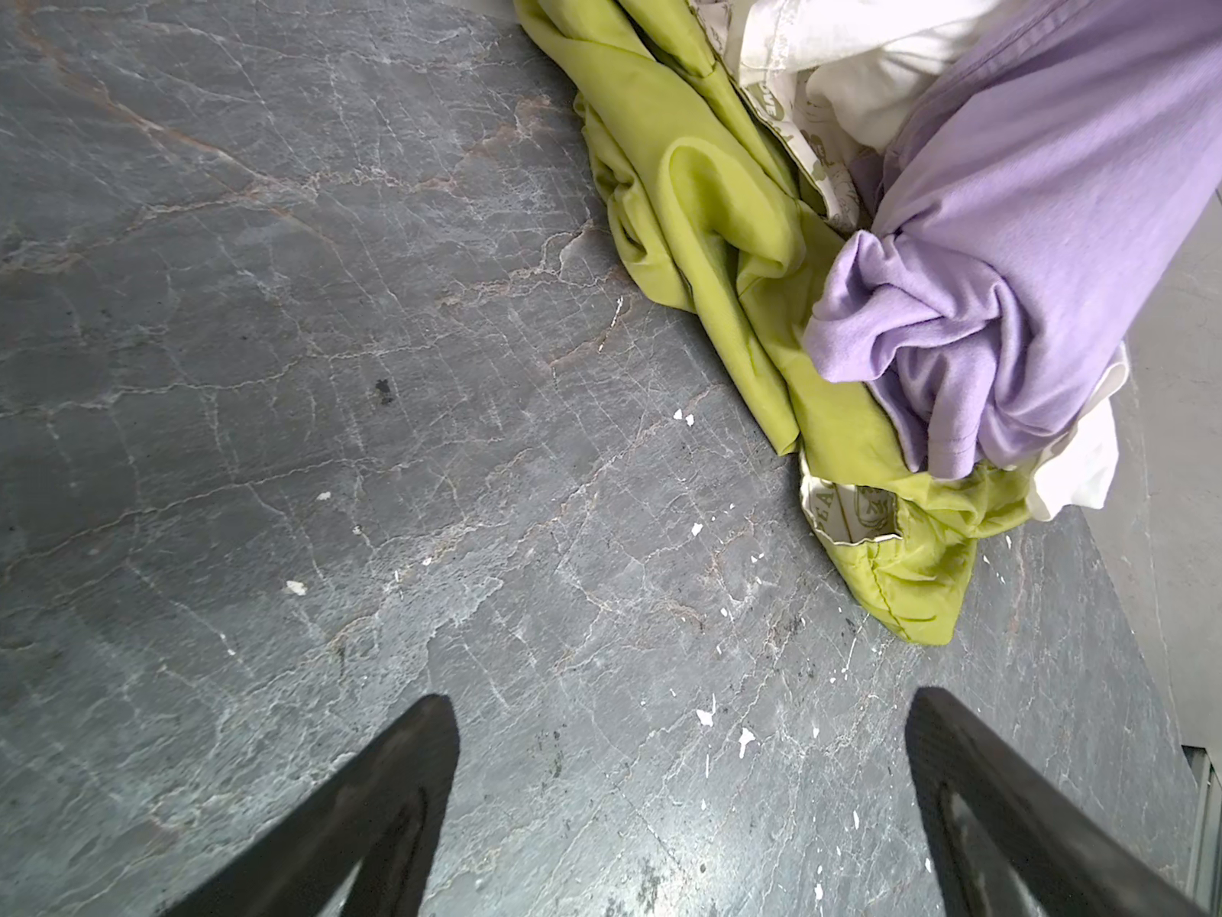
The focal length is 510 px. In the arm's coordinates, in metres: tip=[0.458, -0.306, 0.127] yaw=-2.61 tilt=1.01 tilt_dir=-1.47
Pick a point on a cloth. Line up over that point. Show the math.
Cloth: at (1065, 147)
Spot straight below the gripper: (505, 711)
Offset right in the image ≈ 0.141 m
Offset up in the image ≈ 0.183 m
Image right, in the arm's axes = (cos(yaw), sin(yaw)) = (cos(-2.61), sin(-2.61)) = (-0.862, -0.507)
Image up, in the arm's axes = (-sin(yaw), cos(yaw)) = (0.507, -0.862)
Move = offset right × image right + offset up × image up = 0.141 × (-0.862, -0.507) + 0.183 × (0.507, -0.862) = (-0.029, -0.229) m
Target = tip + move = (0.458, -0.306) + (-0.029, -0.229) = (0.429, -0.535) m
Distance to move = √((-0.029)² + (-0.229)²) = 0.231 m
Already lined up (within 0.02 m)? 0.231 ≥ 0.02, so no
